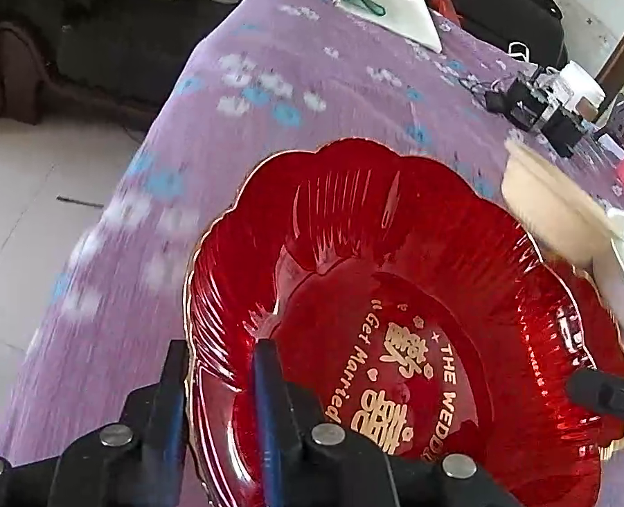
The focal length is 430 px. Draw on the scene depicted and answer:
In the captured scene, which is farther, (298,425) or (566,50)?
(566,50)

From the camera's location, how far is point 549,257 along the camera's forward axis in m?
0.311

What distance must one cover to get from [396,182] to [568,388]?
0.453ft

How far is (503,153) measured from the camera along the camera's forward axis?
0.434 meters

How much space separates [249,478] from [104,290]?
110 millimetres

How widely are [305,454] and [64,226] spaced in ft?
3.603

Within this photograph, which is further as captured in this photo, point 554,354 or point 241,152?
point 241,152

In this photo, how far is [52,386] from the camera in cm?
13.7

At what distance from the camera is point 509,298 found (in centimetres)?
21.3

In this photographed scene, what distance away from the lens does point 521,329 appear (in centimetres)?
20.8

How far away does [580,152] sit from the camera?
1.961ft

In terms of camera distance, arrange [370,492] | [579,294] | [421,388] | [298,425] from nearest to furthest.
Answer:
[370,492]
[298,425]
[421,388]
[579,294]

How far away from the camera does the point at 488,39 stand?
139.5 cm

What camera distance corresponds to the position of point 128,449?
2.72 inches

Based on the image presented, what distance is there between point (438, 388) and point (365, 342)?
0.045 meters

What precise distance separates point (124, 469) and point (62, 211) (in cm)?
112.4

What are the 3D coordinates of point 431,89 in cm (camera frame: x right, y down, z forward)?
(14.4, -18.5, 45.4)

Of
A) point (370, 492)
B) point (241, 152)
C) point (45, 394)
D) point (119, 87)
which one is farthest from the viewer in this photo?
point (119, 87)

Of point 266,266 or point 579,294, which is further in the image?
point 579,294

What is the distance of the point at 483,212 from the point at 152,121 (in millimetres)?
1119

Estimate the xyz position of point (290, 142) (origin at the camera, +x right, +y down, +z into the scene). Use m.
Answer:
(-0.013, -0.073, 0.276)

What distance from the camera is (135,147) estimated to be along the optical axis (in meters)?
1.208

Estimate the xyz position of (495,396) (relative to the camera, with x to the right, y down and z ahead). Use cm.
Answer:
(9.6, 7.2, 19.5)
